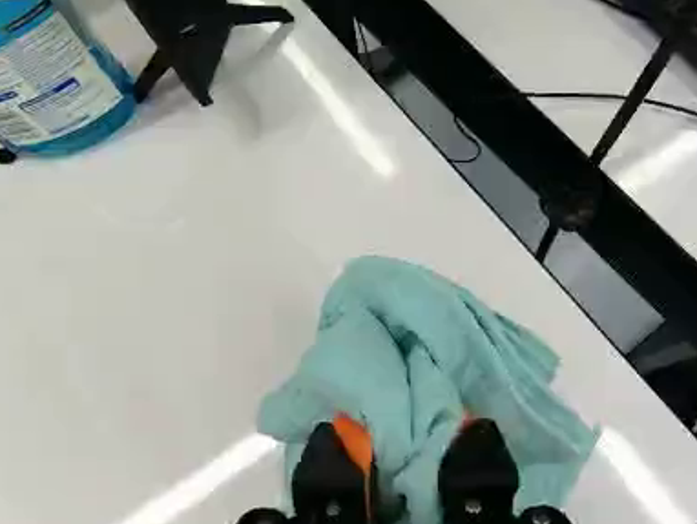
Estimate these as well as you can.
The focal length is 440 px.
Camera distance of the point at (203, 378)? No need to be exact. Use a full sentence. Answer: In camera coordinates, the point at (203, 378) has a depth of 31 cm.
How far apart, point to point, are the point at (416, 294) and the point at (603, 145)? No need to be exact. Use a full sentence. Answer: The point at (416, 294) and the point at (603, 145) are 24 cm apart.
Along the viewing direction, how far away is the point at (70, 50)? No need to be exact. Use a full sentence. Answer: The camera sees the point at (70, 50) at a depth of 35 cm.
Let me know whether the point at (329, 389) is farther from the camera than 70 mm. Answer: yes
